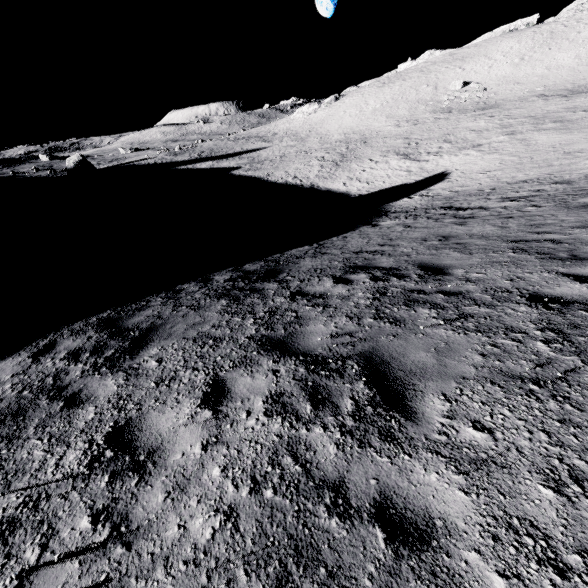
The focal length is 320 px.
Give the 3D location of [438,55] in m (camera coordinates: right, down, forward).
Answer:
(32.80, -53.98, 73.03)

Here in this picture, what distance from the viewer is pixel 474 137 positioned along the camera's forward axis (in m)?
35.1

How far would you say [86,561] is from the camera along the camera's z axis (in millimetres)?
2269

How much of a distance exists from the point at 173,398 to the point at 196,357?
864 millimetres

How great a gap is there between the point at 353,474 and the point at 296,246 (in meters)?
11.7

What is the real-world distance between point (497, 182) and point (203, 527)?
26.0 meters

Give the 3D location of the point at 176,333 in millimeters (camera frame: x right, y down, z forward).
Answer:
(-2041, 692, 5592)

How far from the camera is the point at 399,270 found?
23.3 feet

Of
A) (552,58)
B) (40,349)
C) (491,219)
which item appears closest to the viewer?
(40,349)

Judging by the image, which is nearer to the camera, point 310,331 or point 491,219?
point 310,331

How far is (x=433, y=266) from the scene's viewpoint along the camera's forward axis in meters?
6.98

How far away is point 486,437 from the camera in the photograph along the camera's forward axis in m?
2.59

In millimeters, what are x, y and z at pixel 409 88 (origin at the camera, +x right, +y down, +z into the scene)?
(22353, -39628, 62204)

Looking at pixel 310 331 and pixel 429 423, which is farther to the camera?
pixel 310 331

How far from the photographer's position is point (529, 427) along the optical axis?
8.48 feet

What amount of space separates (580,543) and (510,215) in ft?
40.4

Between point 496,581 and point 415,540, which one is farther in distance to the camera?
point 415,540

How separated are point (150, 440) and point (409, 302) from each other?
4.20 m

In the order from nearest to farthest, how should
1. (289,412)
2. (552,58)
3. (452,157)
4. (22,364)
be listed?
(289,412)
(22,364)
(452,157)
(552,58)

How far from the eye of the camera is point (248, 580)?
6.52ft

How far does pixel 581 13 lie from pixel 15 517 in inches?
3585

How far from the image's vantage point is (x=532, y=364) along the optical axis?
10.8 ft

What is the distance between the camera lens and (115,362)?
4956mm
